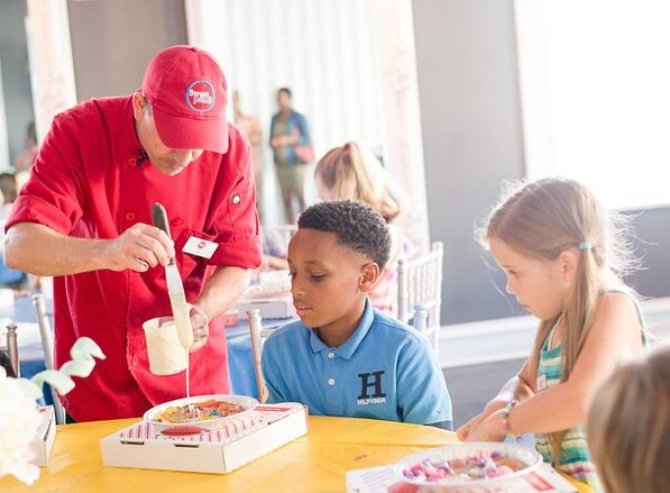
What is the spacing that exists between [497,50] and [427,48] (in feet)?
1.33

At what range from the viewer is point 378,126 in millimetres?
5297

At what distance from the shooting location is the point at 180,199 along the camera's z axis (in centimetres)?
208

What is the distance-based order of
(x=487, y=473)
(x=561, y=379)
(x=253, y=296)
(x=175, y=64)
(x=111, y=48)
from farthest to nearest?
(x=111, y=48) → (x=253, y=296) → (x=175, y=64) → (x=561, y=379) → (x=487, y=473)

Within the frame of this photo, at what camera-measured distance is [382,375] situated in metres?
1.88

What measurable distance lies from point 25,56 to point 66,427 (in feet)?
11.5

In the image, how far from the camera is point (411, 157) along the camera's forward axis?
17.0 feet

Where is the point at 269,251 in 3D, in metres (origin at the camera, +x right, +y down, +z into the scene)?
(-0.32, 0.03, 4.71)

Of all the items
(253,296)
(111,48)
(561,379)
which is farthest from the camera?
(111,48)

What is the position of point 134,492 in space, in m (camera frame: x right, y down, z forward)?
(-0.30, 0.37, 1.42)

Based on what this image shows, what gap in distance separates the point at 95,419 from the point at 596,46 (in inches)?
173

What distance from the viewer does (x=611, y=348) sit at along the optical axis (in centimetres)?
150

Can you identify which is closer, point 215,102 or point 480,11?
point 215,102

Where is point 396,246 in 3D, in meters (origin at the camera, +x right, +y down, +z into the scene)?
(0.22, 0.00, 3.37)

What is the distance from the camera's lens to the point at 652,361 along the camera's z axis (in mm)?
880

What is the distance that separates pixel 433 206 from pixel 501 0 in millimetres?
1200

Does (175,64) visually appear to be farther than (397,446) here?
Yes

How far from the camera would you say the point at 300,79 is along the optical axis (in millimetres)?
5164

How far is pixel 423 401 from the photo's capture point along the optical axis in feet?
6.08

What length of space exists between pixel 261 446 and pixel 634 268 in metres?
4.27

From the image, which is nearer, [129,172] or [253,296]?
[129,172]

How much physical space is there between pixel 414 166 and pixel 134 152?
129 inches

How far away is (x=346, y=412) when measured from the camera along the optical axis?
6.18 ft
